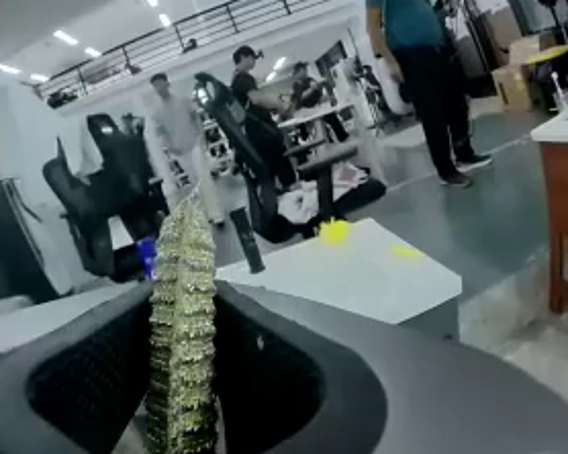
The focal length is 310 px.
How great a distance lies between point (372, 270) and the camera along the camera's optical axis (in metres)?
0.73

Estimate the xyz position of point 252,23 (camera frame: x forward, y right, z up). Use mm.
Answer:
(5439, -440, 4095)

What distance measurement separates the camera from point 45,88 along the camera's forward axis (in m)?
4.87

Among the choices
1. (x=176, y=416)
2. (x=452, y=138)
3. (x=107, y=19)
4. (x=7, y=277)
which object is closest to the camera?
(x=176, y=416)

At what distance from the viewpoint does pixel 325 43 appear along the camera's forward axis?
5.60 m

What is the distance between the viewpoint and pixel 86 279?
7.341ft

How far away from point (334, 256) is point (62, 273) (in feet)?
5.37

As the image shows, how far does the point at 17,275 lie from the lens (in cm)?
120.1

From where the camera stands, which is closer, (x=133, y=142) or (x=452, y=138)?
(x=133, y=142)

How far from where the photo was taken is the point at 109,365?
0.08 metres

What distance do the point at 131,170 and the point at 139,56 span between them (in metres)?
5.61

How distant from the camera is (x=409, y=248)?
0.76 m

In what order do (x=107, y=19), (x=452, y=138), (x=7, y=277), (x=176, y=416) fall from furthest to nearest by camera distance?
(x=107, y=19) > (x=452, y=138) > (x=7, y=277) > (x=176, y=416)

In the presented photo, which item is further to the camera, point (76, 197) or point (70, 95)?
point (70, 95)

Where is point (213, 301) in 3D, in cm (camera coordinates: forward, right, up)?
(9.4, -2.0, -2.3)

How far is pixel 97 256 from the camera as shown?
4.525 feet

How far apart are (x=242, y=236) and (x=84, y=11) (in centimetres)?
697.6

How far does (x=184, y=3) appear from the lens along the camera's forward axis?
5.15 m

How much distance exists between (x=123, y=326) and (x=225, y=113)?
1.24 metres

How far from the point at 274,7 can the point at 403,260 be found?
6466 millimetres

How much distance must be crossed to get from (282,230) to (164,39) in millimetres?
6016

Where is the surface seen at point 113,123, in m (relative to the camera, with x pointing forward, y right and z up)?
(1.269, -0.810, 0.475)
